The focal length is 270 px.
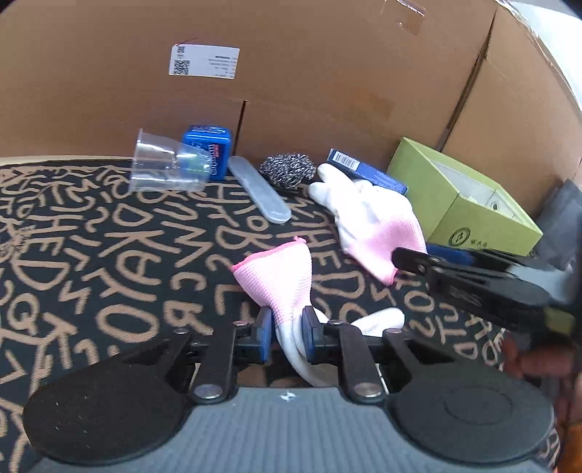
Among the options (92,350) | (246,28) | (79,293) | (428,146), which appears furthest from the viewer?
(428,146)

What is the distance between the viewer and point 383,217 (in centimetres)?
24.2

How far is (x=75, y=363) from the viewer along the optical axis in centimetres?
10.9

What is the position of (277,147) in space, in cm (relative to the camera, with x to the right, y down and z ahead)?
(-1.3, -13.2, 35.1)

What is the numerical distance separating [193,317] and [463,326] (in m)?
0.254

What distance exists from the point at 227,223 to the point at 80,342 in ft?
0.544

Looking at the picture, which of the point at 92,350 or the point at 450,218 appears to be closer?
the point at 92,350

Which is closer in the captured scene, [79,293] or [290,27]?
[79,293]

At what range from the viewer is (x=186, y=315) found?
16.4 cm

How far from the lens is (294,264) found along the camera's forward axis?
169 mm

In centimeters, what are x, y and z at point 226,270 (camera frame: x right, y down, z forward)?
(-4.7, 2.0, 20.4)

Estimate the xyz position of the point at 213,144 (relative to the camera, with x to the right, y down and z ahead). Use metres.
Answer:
(-0.081, -0.110, 0.273)

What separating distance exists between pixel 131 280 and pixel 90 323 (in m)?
0.046

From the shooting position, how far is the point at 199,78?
262mm

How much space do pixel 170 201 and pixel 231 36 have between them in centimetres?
20.2

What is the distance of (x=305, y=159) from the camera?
0.304m

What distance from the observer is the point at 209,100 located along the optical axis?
28.4 centimetres

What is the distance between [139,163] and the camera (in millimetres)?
212

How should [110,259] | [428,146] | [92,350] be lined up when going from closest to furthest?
[92,350] → [110,259] → [428,146]

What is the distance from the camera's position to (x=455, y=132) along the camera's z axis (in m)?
0.374

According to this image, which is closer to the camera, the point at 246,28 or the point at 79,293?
the point at 79,293

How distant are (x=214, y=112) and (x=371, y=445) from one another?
1.129ft

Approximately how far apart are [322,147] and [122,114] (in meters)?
0.277
